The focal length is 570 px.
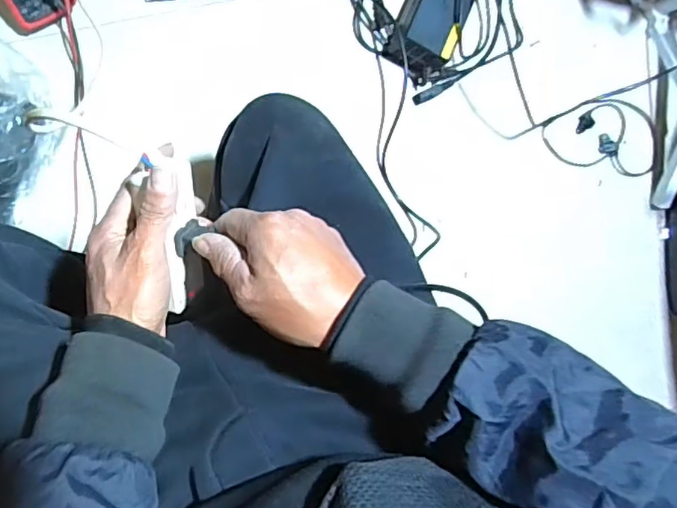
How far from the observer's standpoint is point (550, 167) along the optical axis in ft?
3.22

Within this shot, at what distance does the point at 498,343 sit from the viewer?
34.8cm

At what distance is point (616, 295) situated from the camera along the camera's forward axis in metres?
1.03

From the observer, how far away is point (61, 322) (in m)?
0.42

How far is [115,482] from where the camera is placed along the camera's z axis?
1.052 ft

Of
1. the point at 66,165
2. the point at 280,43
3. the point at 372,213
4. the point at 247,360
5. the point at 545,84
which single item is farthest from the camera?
the point at 545,84

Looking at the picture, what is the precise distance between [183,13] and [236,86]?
4.99 inches

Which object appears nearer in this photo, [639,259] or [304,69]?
[304,69]

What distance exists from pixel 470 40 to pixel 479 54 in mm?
25

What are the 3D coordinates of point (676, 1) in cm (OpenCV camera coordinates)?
(53.2, -40.5, 98.8)

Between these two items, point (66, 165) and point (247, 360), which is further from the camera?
point (66, 165)

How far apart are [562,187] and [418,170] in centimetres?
25.5

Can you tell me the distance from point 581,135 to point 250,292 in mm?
784

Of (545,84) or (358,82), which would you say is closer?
(358,82)

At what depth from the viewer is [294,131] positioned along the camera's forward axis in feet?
1.78

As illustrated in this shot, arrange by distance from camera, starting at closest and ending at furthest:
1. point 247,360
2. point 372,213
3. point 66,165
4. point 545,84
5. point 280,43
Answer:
point 247,360, point 372,213, point 66,165, point 280,43, point 545,84

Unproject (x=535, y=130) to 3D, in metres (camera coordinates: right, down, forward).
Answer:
(0.313, -0.202, 0.977)

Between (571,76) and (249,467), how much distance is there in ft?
2.78

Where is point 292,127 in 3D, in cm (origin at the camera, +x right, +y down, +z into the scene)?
(-4.5, -12.2, 54.6)

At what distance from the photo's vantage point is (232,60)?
81.2 cm

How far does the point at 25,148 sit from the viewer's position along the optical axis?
64.3 cm

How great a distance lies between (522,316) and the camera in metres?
1.01

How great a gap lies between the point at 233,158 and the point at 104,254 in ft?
0.70
